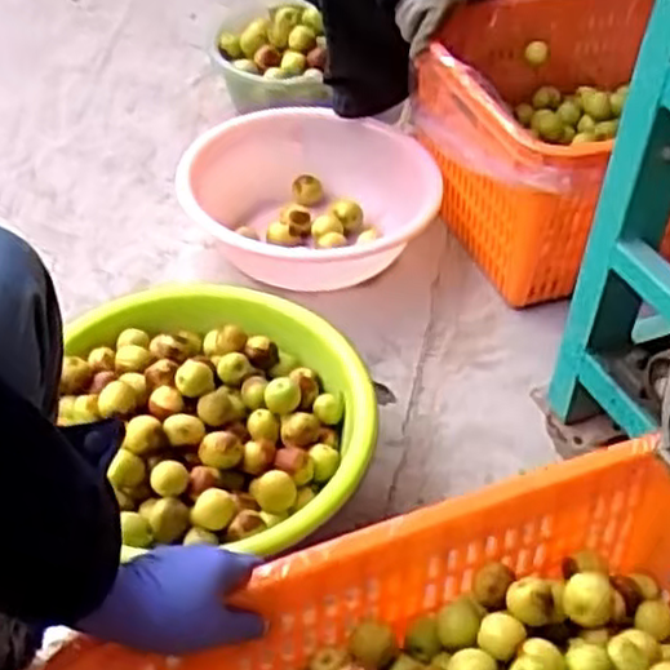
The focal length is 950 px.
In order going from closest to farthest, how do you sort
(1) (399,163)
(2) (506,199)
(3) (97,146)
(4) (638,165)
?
(4) (638,165) < (2) (506,199) < (1) (399,163) < (3) (97,146)

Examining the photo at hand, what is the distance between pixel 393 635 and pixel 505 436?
0.42 meters

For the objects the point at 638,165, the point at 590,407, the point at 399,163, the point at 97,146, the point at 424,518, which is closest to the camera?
the point at 424,518

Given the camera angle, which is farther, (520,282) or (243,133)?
(243,133)

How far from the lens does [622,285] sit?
2.643 feet

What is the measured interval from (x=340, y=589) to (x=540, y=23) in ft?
2.98

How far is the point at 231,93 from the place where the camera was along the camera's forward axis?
148.8cm

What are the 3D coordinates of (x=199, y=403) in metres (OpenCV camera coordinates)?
(-0.128, 0.064, 0.893)

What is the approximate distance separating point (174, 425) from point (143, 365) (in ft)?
0.31

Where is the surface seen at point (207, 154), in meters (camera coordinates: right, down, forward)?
(-0.187, -0.264, 1.379)

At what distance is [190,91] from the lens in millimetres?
1591

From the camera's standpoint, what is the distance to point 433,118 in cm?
124.0

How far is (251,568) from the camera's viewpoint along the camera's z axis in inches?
24.34

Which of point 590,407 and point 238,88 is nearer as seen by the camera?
point 590,407

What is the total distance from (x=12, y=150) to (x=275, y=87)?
0.41 meters

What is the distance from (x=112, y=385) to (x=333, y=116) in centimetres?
57.8

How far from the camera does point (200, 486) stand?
0.86 m

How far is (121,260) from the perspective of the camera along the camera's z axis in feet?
4.12

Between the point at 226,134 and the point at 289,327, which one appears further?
the point at 226,134

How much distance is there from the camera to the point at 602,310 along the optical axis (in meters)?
0.83

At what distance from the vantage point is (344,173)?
133.4 cm

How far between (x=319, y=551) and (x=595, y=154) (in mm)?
607

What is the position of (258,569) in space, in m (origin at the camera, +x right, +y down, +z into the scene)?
(-0.050, 0.154, 0.623)
